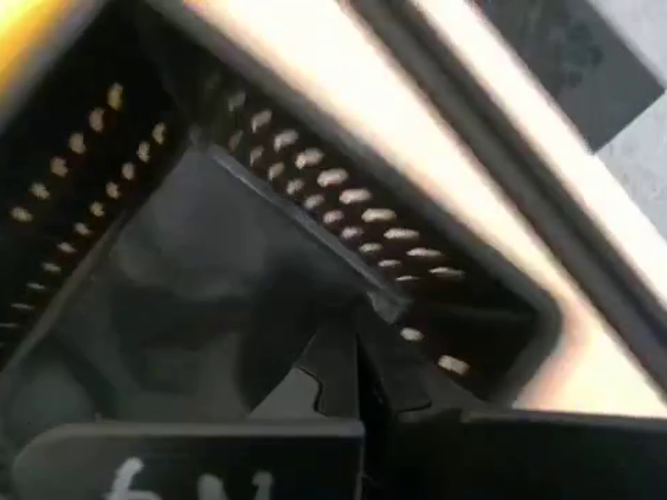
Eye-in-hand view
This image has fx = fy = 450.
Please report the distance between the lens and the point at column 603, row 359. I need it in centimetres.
about 18.2 cm
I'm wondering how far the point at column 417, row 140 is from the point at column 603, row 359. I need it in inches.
about 4.4 in
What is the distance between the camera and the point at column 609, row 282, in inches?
about 7.2 in
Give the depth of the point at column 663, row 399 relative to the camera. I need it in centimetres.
about 18.6 cm
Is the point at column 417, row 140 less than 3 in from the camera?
no
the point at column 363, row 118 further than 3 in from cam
yes
